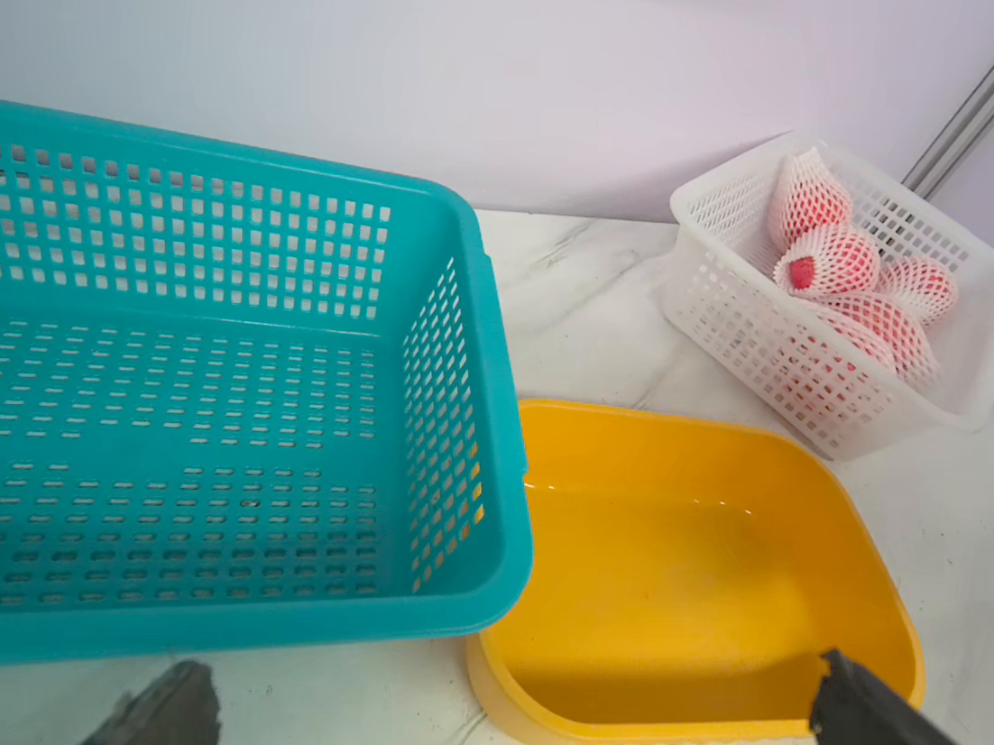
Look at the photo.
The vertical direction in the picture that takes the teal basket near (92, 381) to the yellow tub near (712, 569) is down.
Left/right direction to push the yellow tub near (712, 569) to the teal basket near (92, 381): left.
